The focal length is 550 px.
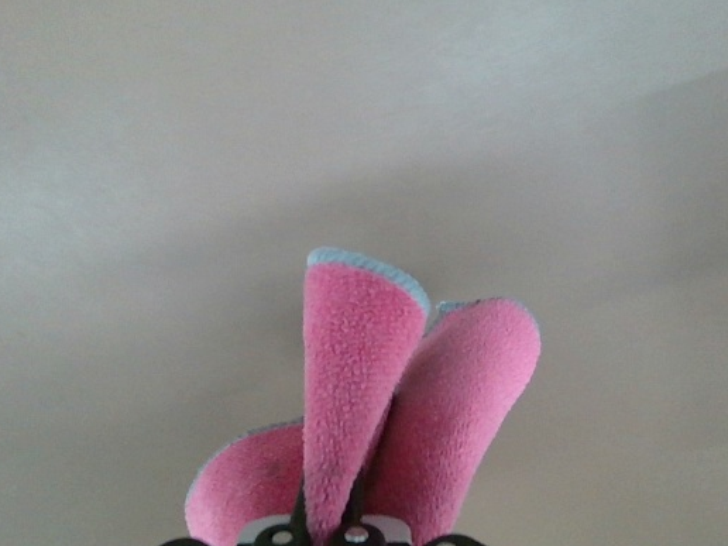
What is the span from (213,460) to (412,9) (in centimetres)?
38.3

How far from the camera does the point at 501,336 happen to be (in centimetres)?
23.5

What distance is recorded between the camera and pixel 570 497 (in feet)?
1.779

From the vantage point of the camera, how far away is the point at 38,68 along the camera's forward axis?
495mm

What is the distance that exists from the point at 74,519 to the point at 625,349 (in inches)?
25.16

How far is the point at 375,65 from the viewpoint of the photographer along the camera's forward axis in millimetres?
458

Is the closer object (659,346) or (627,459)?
(659,346)

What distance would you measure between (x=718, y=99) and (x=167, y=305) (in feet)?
1.702

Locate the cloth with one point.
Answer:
(390, 399)

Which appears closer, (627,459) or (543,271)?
(543,271)

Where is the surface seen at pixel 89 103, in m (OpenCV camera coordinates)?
(-0.248, -0.153, 0.498)

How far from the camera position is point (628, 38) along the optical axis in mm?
428

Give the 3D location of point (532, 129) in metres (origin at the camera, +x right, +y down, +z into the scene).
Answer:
(0.140, -0.120, 0.455)

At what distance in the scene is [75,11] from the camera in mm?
478

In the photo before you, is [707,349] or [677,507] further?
[677,507]

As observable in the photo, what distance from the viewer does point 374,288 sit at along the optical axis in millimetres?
163

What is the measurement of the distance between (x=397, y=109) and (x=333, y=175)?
0.258 ft

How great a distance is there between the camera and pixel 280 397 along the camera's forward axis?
554 millimetres
